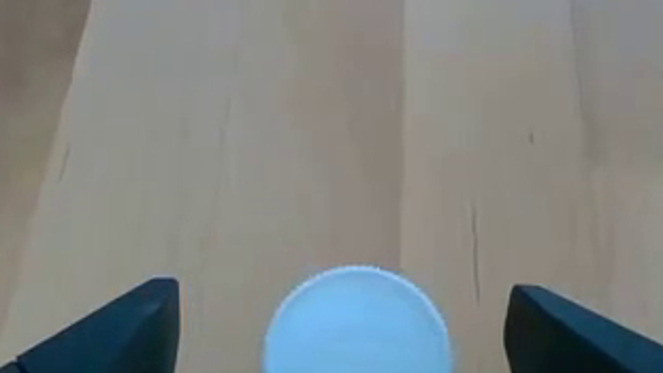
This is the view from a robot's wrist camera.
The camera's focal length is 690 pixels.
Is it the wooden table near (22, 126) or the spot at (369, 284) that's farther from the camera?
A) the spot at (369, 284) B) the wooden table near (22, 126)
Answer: B
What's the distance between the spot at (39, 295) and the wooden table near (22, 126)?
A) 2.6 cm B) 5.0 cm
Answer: B
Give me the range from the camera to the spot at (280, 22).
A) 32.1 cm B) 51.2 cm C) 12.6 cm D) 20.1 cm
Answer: D
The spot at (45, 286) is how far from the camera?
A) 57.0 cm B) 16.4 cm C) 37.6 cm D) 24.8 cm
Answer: B
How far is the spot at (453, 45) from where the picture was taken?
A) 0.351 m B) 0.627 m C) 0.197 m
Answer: C
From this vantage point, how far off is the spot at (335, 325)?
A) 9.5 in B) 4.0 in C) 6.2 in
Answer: B
